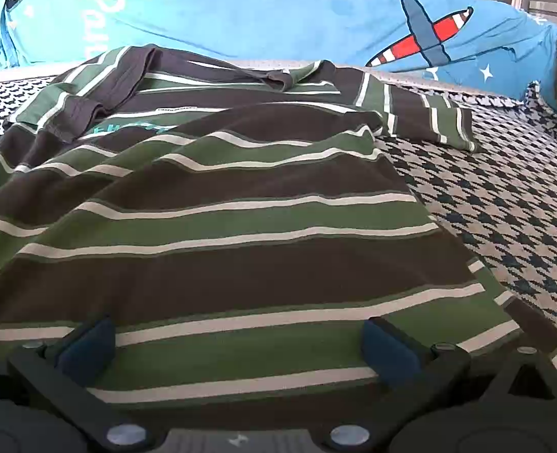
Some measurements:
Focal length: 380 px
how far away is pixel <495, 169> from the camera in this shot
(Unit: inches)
11.7in

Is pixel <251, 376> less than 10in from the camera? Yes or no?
yes

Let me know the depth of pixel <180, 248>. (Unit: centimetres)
18.4cm

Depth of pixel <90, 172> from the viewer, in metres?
0.224m

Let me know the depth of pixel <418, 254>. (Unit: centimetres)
19.1cm

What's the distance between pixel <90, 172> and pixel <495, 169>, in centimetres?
32.3cm

